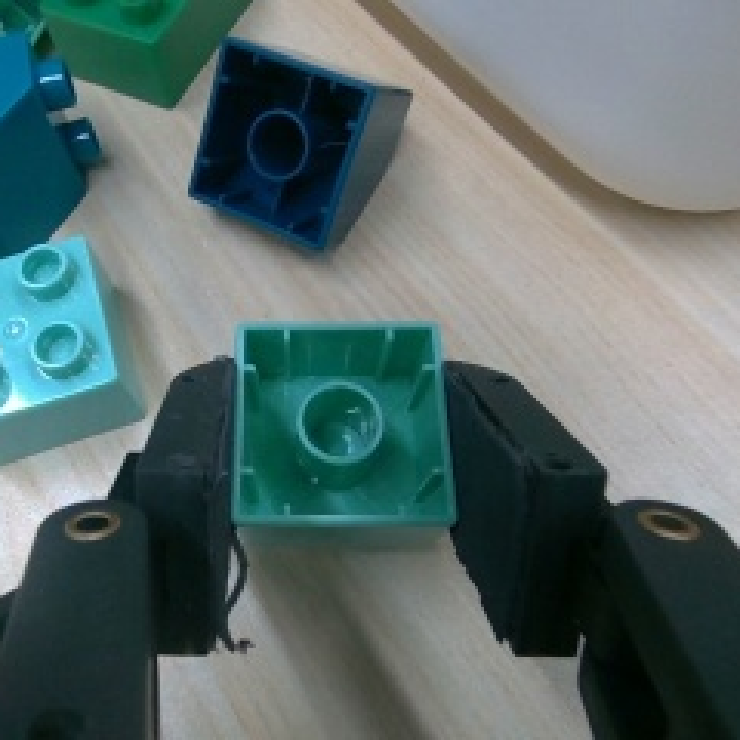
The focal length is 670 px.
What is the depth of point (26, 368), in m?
0.113
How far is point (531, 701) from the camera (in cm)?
10.4
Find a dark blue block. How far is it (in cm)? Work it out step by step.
Position in the image: (306, 124)
Edges: (205, 123), (379, 175)
Size in the image = sqrt((379 - 205)^2 + (175 - 123)^2) = 182 px
Actual size: about 3.6 cm
Distance = focal length * actual size / size in the image = 670 * 3.6 / 182 = 13.3 cm
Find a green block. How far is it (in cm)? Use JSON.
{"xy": [340, 417], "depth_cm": 10.0}
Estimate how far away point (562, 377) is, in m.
0.125
